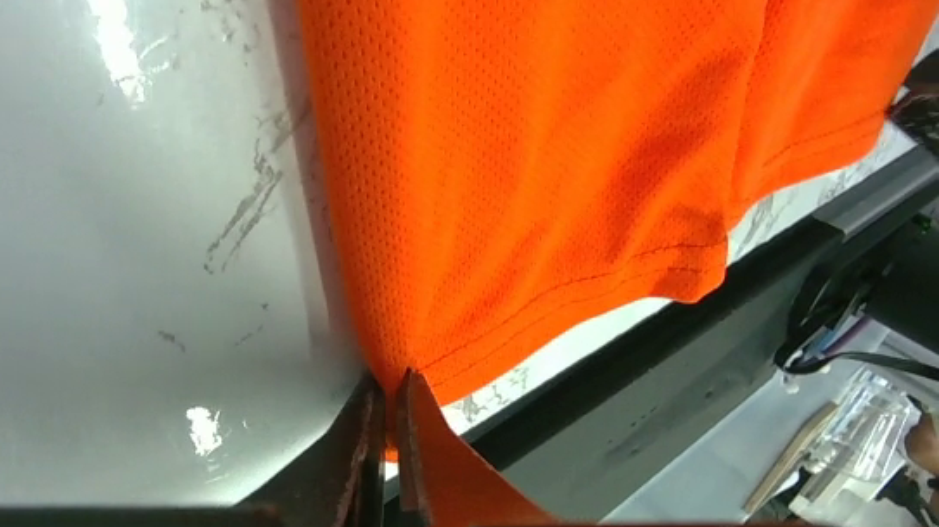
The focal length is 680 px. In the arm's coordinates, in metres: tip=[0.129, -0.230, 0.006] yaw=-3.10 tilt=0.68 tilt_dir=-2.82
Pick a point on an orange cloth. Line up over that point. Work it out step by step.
Orange cloth: at (524, 97)
Going straight down, the gripper lands at: (380, 384)
Error right in the image ≈ 0.028 m
Error up in the image ≈ 0.061 m
Image right, in the arm's axes = (cos(yaw), sin(yaw)) = (cos(-3.10), sin(-3.10)) = (-0.999, -0.042)
Image up, in the arm's axes = (-sin(yaw), cos(yaw)) = (0.042, -0.999)
Move = error right × image right + error up × image up = 0.028 × (-0.999, -0.042) + 0.061 × (0.042, -0.999) = (-0.025, -0.062) m
New position = tip + move = (0.129, -0.230) + (-0.025, -0.062) = (0.104, -0.292) m
Length of the move = √((-0.025)² + (-0.062)²) = 0.067 m
Lined up to begin with (within 0.02 m)? 0.067 ≥ 0.02, so no
